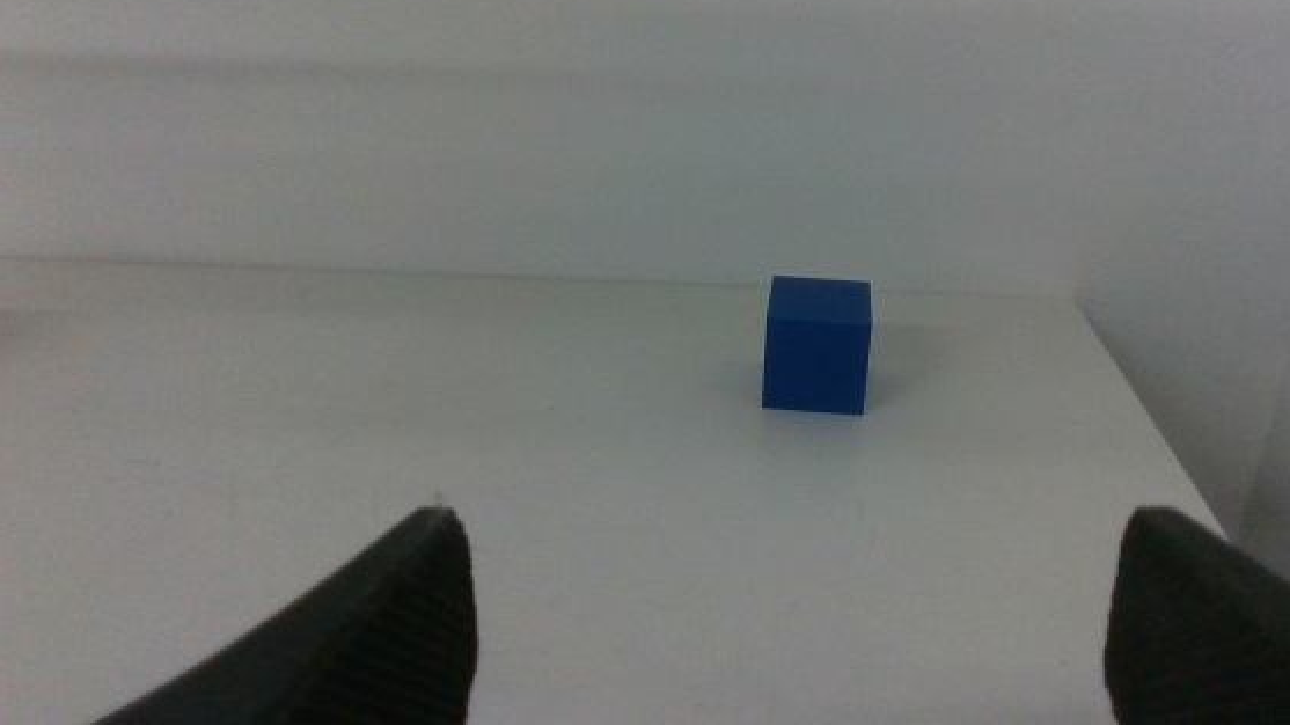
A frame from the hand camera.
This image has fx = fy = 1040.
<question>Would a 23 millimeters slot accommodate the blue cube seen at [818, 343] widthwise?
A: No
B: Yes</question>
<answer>A</answer>
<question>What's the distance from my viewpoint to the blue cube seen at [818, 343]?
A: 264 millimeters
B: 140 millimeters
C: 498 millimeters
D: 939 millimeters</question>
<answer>C</answer>
